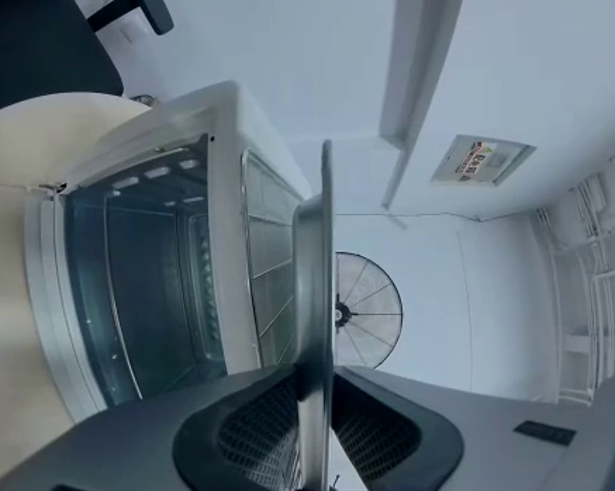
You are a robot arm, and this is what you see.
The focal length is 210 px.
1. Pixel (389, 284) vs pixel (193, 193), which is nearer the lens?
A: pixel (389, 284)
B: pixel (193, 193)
B
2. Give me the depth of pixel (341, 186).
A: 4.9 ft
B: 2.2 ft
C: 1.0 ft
A
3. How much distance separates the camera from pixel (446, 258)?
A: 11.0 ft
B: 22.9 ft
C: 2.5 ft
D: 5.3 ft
D
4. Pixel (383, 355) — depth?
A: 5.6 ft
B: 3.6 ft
B
